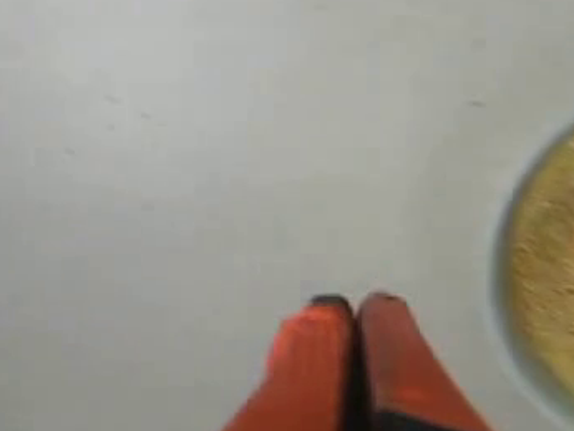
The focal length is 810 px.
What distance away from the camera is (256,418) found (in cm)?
8.5

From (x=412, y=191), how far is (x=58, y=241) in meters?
0.141

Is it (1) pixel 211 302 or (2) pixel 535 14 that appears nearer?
(2) pixel 535 14

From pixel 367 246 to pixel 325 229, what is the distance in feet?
0.056

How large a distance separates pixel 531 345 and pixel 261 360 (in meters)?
0.111

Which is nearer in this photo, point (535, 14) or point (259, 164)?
point (535, 14)

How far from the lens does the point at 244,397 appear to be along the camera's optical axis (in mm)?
334

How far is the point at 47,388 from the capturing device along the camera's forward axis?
34.7 centimetres

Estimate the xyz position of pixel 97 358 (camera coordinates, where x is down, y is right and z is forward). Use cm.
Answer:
(5.6, -7.5, 34.1)

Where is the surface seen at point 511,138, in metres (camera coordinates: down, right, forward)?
(-0.028, 0.083, 0.296)

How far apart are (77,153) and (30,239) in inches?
1.57

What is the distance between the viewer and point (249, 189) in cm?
31.7

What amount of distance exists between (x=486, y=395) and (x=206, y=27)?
0.177m

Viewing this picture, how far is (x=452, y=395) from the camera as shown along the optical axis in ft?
0.295

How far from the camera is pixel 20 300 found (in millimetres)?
341

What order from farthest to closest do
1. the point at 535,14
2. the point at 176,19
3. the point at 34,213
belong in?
1. the point at 34,213
2. the point at 176,19
3. the point at 535,14

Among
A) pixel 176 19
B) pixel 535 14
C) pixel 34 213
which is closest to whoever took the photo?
pixel 535 14

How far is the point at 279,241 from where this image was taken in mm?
319

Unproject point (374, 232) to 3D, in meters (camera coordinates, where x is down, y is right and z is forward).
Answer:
(0.007, 0.033, 0.312)

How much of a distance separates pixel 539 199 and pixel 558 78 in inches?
2.36

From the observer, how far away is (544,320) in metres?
0.267

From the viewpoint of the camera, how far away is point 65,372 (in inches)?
13.54

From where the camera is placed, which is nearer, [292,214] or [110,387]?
[292,214]
